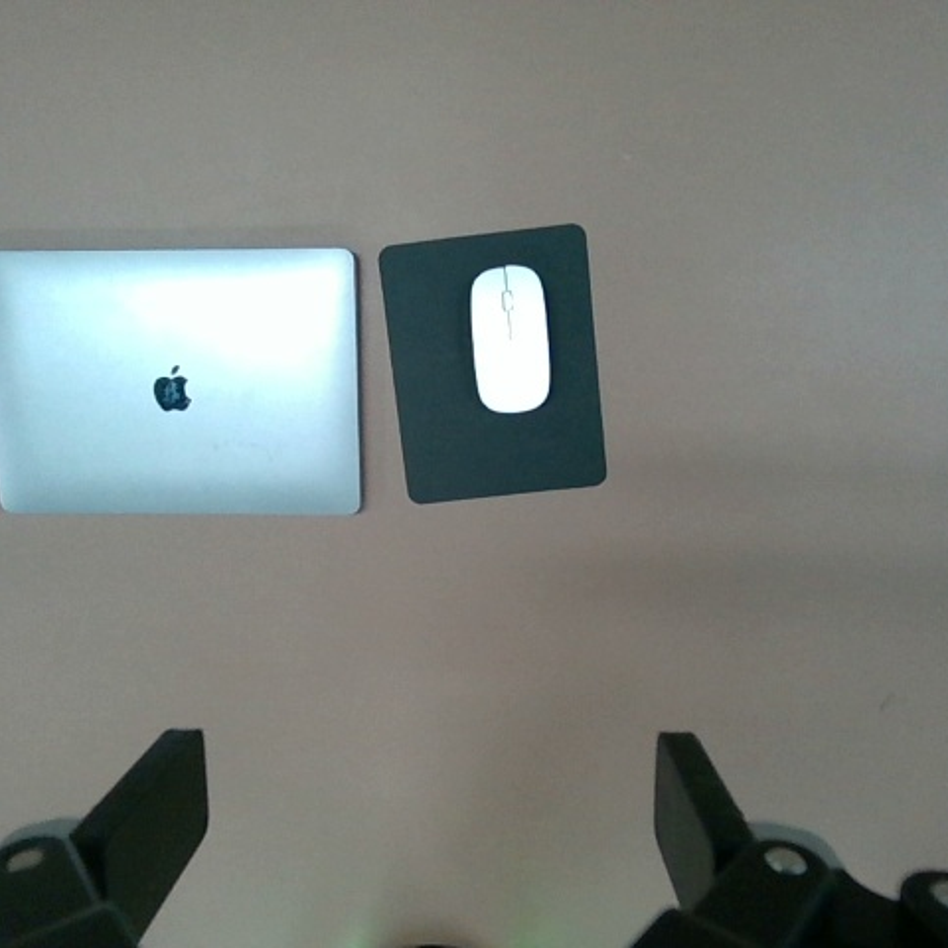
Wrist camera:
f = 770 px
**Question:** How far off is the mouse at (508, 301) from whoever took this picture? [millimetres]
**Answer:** 592 mm

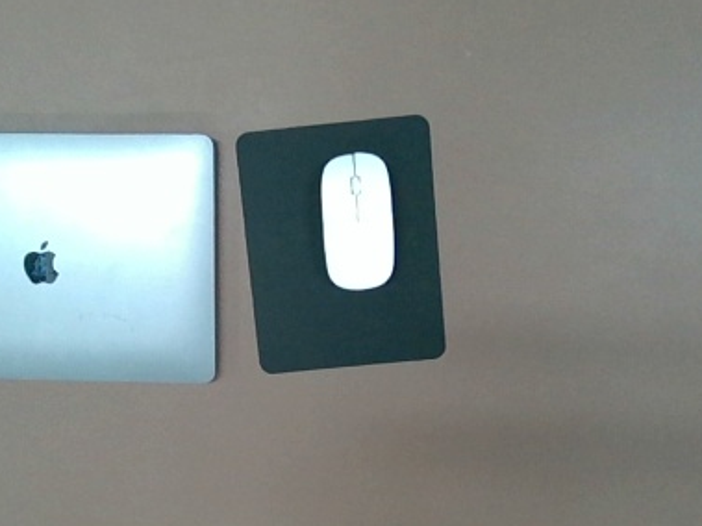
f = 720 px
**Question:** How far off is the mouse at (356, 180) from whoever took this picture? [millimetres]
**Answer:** 596 mm

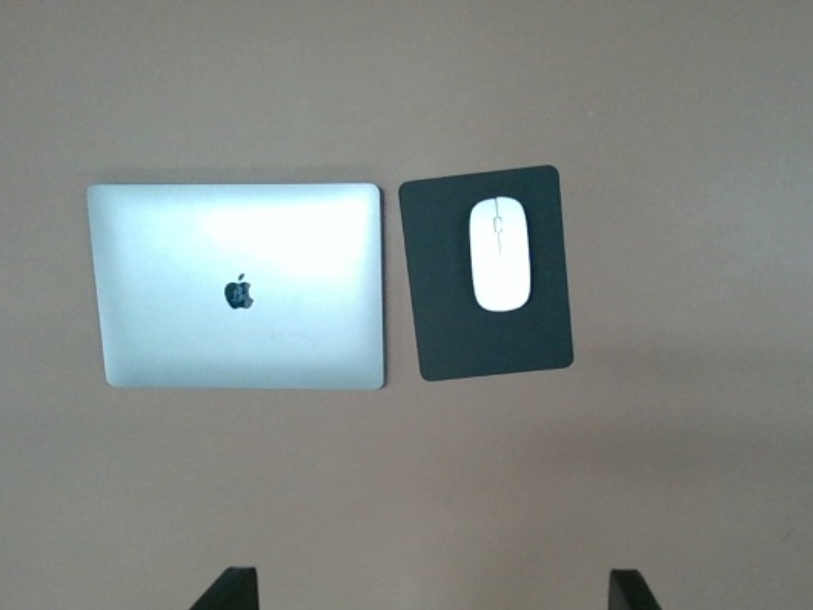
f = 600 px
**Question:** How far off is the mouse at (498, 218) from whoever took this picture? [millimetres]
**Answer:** 596 mm

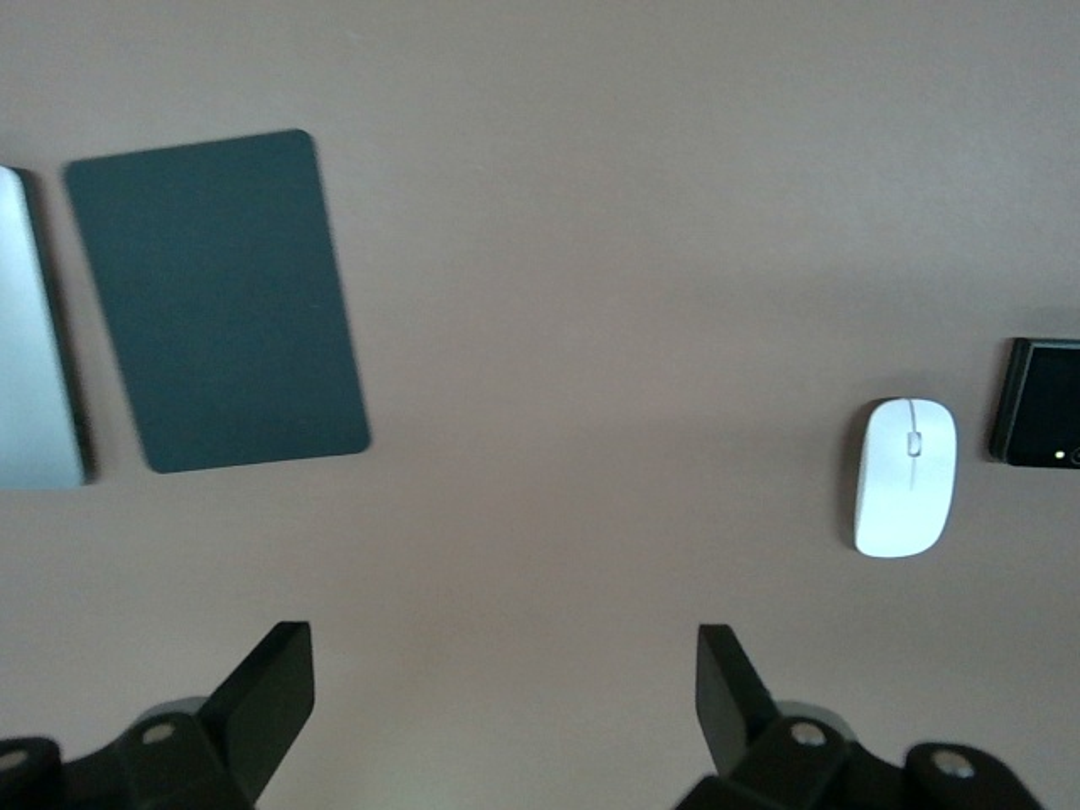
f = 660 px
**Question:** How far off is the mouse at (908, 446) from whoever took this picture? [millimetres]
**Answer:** 417 mm

